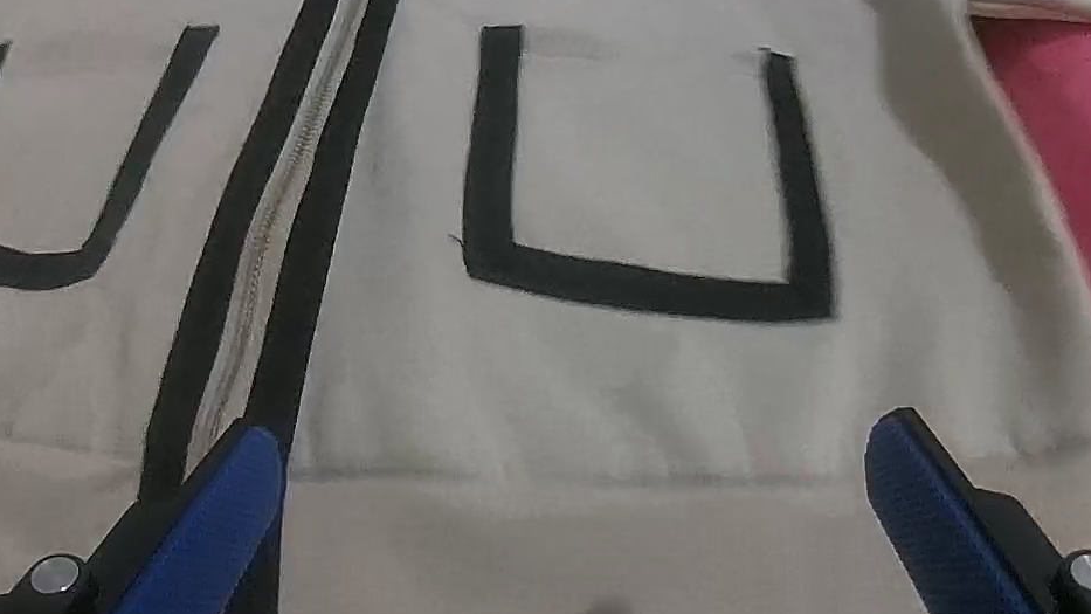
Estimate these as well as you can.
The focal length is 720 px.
- camera to the black-trimmed patch pocket located at [609, 161] distance pls
In centimetres, please.
- 24.5 cm
- Set the gripper width for the black-trimmed patch pocket located at [609, 161]: how wide is it? In centimetres, please.
- 12.4 cm
